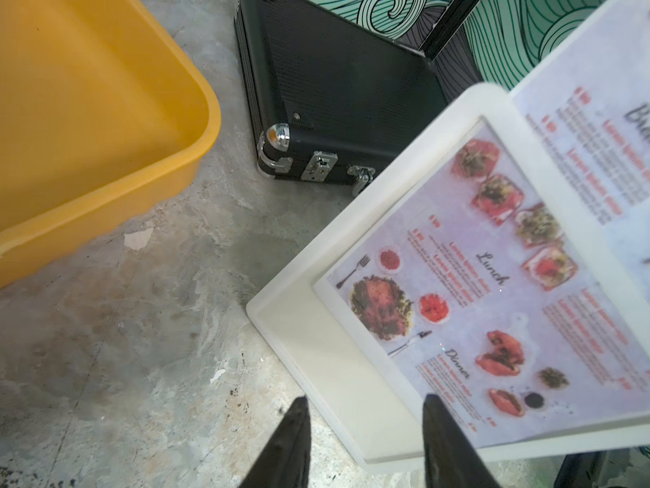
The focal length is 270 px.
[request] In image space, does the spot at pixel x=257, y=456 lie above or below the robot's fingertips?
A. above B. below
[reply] B.
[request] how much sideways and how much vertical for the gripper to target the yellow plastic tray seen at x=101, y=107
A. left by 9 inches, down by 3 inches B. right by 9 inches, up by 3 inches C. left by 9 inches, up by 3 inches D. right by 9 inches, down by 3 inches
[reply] C.
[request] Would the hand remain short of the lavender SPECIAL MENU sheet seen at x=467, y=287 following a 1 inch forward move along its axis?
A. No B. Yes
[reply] B.
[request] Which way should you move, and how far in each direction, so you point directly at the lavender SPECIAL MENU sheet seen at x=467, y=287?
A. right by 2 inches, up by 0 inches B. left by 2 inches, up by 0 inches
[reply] A.
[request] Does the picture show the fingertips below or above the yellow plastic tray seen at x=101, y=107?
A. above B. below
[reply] B.
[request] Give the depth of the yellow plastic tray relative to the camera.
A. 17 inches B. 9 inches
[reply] B.
